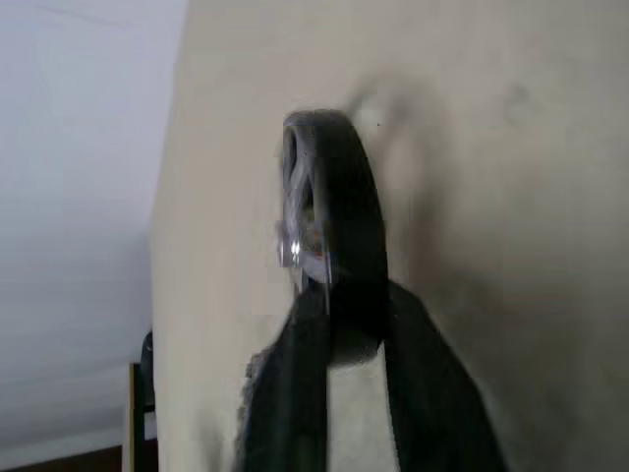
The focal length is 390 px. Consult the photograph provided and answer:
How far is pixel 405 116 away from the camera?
4.32 inches

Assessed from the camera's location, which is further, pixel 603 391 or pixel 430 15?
pixel 430 15

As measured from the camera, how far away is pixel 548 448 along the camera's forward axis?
0.241ft

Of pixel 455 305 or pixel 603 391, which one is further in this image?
pixel 455 305

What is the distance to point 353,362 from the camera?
3.57 inches

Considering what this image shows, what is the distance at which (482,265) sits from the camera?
8.6 cm

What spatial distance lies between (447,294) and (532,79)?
0.165 feet

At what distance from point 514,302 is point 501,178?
26mm

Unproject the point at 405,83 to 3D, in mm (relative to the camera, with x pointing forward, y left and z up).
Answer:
(109, -27, 43)

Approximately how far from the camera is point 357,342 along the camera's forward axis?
0.086m

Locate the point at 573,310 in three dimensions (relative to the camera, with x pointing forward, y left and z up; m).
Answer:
(0.069, -0.047, -0.013)

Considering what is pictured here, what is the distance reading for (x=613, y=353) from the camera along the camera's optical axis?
64mm

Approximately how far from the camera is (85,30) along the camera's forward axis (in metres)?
0.556

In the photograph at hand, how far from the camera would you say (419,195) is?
0.104 meters

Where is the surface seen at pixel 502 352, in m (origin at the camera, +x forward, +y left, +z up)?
(0.082, -0.041, -0.025)

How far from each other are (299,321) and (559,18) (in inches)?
2.93

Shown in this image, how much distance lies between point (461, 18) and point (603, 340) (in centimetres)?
7.5

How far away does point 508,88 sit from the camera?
3.14 inches

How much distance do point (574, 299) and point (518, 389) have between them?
0.023m

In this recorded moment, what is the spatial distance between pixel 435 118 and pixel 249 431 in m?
0.083
